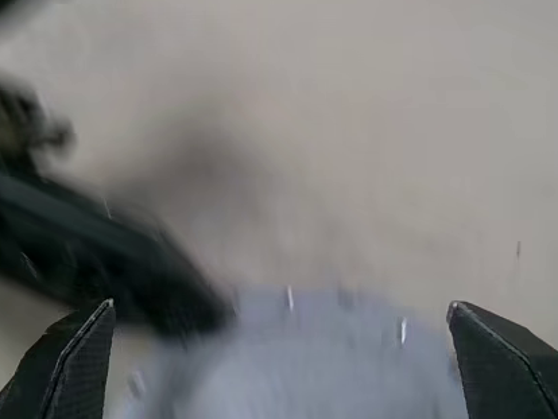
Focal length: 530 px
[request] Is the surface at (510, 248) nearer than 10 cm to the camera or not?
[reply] Nope
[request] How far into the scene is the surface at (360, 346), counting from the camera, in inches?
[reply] Maybe 5.5 in.
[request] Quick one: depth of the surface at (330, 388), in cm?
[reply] It's roughly 12.9 cm from the lens.
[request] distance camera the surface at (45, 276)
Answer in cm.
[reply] The depth is 13.1 cm.
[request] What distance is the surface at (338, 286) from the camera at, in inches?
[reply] That's 6.4 in.
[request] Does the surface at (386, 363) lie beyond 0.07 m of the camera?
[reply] Yep
